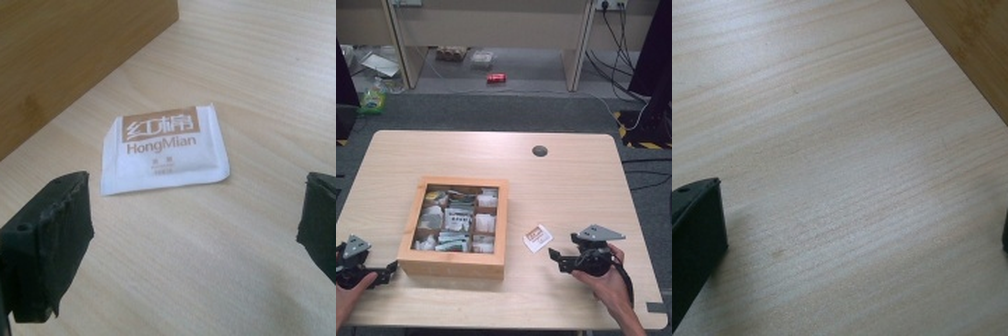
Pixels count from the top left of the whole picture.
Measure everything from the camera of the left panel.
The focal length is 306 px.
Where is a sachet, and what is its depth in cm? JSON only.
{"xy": [164, 150], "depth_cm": 16.4}
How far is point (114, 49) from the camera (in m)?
0.213
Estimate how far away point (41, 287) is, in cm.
6.5
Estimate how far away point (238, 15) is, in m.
0.246
